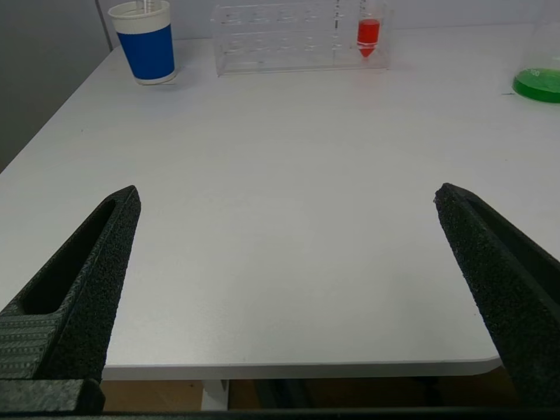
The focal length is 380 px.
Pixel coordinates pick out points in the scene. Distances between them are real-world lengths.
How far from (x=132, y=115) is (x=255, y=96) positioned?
0.158 meters

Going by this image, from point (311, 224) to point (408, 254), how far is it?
3.08 inches

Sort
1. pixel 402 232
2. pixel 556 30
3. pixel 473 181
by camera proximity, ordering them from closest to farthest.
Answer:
pixel 402 232, pixel 473 181, pixel 556 30

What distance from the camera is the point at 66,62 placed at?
72.8cm

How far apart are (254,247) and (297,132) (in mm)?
175

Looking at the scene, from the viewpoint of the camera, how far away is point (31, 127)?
0.857m

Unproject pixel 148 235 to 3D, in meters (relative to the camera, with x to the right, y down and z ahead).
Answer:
(-0.110, 0.022, 0.309)

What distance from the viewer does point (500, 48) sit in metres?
0.582

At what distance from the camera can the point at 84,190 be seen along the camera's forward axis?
357 mm

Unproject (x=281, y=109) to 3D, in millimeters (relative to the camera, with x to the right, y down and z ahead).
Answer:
(1, -123, 461)

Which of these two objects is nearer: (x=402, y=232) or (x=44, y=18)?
(x=402, y=232)

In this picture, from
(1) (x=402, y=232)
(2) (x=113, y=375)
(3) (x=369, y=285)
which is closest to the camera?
(2) (x=113, y=375)

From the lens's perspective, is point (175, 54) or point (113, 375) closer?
point (113, 375)

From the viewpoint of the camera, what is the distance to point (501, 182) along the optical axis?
34.7cm

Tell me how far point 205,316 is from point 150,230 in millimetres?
101

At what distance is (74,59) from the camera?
28.43 inches

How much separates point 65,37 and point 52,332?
80.1cm

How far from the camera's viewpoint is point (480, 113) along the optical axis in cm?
43.8

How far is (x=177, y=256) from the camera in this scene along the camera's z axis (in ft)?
0.956

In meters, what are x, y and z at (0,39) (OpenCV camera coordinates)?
(-0.549, -0.335, 0.704)

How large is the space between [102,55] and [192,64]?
10.06 inches

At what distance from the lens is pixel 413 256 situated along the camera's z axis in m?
0.285

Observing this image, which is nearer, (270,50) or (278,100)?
(278,100)
